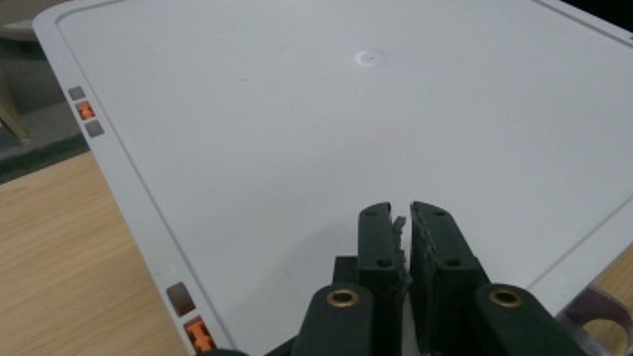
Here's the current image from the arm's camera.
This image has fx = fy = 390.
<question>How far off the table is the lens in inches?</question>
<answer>roughly 10.5 in</answer>
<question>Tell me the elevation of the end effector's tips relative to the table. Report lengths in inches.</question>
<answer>roughly 6.8 in</answer>
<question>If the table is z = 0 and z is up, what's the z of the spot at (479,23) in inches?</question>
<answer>roughly 6.7 in</answer>
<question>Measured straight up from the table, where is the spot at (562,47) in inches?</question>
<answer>roughly 6.7 in</answer>
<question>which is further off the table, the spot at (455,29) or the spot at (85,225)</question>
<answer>the spot at (455,29)</answer>
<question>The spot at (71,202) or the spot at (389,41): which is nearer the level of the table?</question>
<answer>the spot at (71,202)</answer>
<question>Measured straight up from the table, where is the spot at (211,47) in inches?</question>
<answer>roughly 6.7 in</answer>
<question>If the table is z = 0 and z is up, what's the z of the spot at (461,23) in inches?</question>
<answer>roughly 6.7 in</answer>
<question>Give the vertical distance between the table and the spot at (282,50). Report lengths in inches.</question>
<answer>roughly 6.6 in</answer>
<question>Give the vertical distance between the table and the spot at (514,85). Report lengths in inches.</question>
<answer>roughly 6.7 in</answer>
